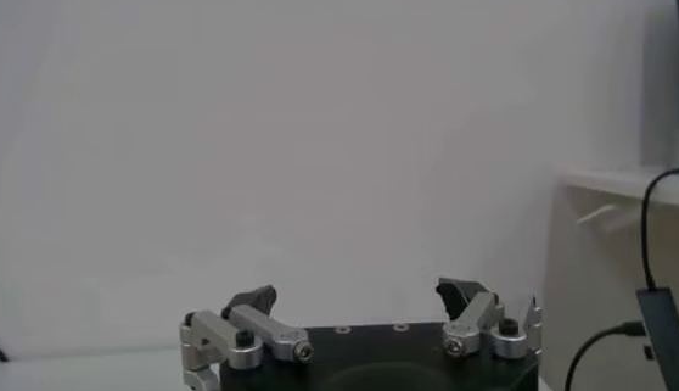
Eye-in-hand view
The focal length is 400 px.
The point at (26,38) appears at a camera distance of 20.7 inches.
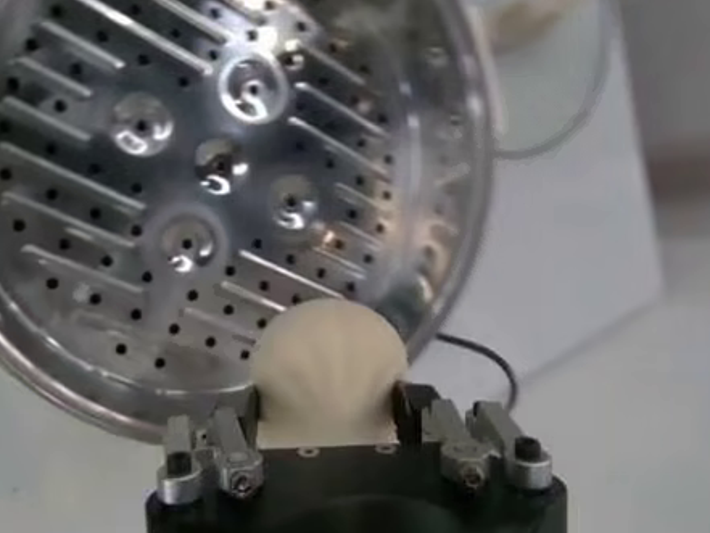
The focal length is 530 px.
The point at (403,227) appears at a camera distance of 14.5 inches.
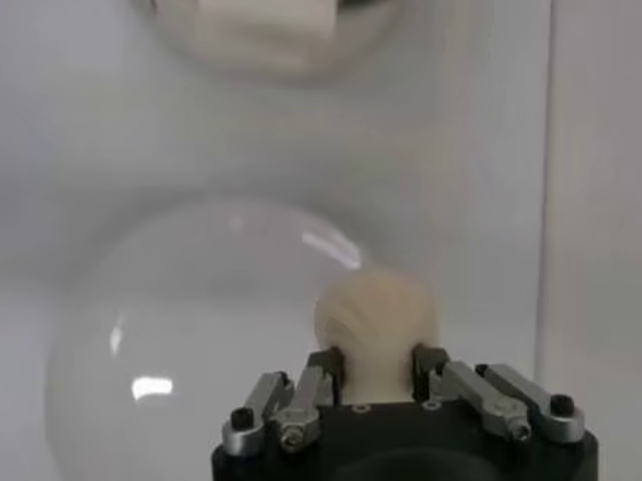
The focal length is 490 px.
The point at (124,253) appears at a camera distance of 17.0 inches.
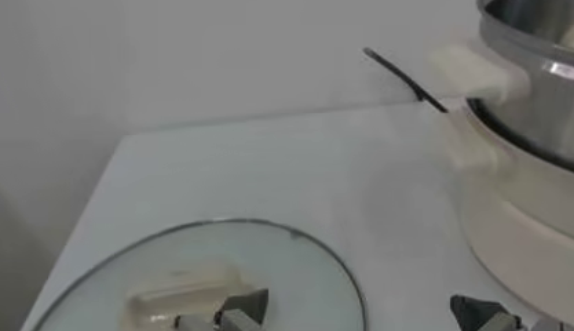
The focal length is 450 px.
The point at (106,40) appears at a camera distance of 25.3 inches.
